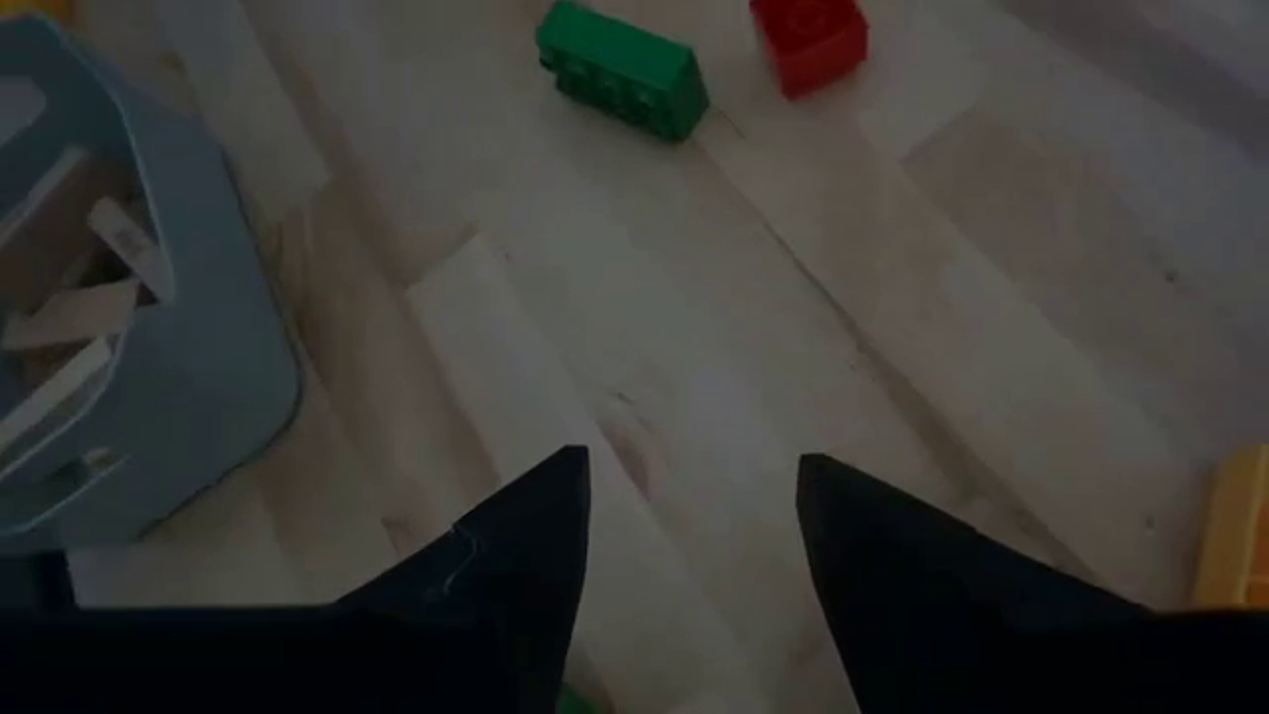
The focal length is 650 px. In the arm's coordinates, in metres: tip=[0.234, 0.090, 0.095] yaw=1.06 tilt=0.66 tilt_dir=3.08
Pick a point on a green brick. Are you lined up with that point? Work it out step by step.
Green brick: at (627, 72)
Where the gripper would land, going straight down: (779, 489)
Offset right in the picture ≈ -0.043 m
Offset up in the picture ≈ 0.144 m
Picture right, in the arm's axes = (cos(yaw), sin(yaw)) = (cos(1.06), sin(1.06)) = (0.489, 0.872)
Picture up, in the arm's axes = (-sin(yaw), cos(yaw)) = (-0.872, 0.489)
Move = offset right × picture right + offset up × picture up = -0.043 × (0.489, 0.872) + 0.144 × (-0.872, 0.489) = (-0.147, 0.033) m
New position = tip + move = (0.234, 0.090) + (-0.147, 0.033) = (0.087, 0.123) m
Distance to move = √((-0.147)² + 0.033²) = 0.151 m
Lined up (within 0.02 m)? 0.151 ≥ 0.02, so no
